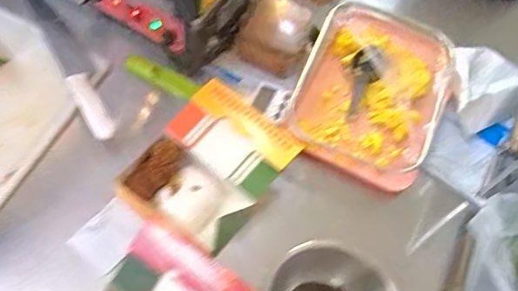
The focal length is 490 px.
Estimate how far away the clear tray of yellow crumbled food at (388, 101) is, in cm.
80.5
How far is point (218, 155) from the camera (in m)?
0.688
